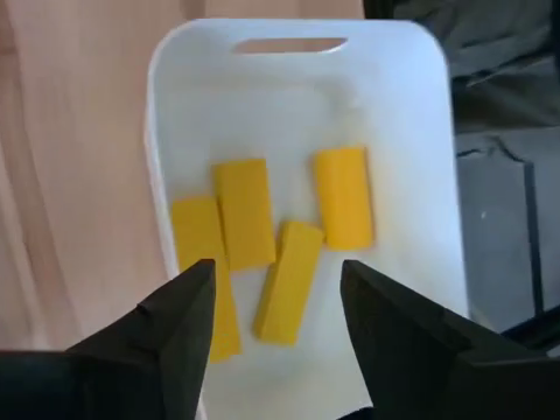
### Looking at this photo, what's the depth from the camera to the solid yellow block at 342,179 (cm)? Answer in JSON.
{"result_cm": 22.9}

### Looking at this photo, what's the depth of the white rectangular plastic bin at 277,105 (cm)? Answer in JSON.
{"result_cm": 22.8}

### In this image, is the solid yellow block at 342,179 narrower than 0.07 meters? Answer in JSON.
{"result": true}

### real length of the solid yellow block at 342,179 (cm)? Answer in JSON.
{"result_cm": 6.4}

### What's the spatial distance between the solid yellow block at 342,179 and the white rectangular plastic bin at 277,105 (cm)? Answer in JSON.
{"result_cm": 5.9}

